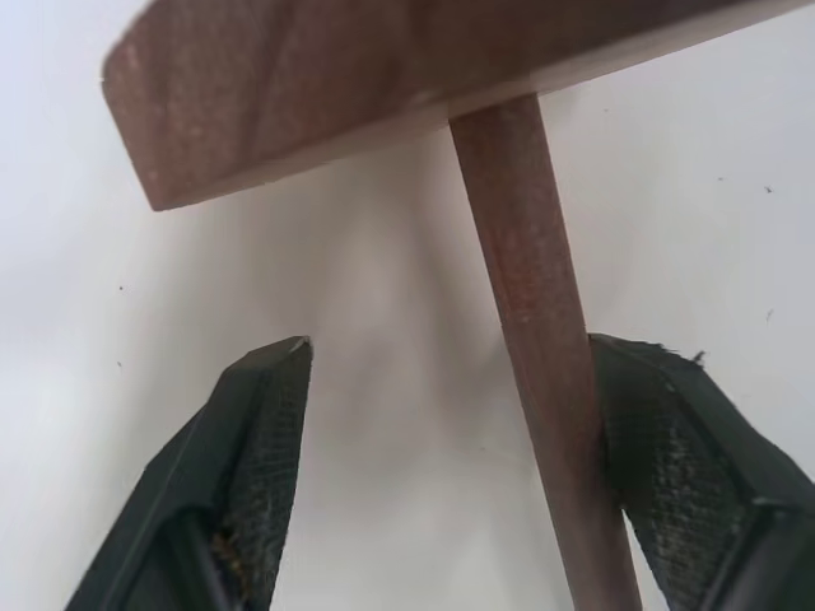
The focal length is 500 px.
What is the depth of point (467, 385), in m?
0.125
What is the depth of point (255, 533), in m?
0.069
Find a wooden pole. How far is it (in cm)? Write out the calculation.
Position in the image: (535, 383)
Opposite edges: (513, 368), (590, 351)
Size in pixels = sqrt((590 - 513)^2 + (368 - 351)^2) = 79 px
Physical size ≈ 1.3 cm
Depth = focal length * physical size / size in pixels = 500 * 1.3 / 79 = 8.2 cm
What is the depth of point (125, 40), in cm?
6.6
